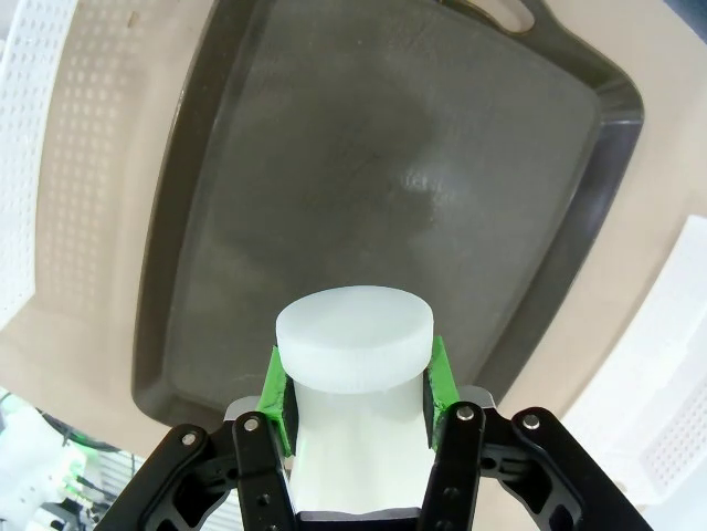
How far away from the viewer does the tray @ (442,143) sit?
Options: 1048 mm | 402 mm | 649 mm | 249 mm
249 mm

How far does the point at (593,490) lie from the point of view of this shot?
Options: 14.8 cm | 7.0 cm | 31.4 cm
7.0 cm

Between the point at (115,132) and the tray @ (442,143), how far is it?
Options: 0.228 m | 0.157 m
0.228 m

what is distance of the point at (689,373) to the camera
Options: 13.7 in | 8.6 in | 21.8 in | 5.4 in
13.7 in

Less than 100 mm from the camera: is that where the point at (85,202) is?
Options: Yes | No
No

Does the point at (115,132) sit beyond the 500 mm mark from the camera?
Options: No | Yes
No

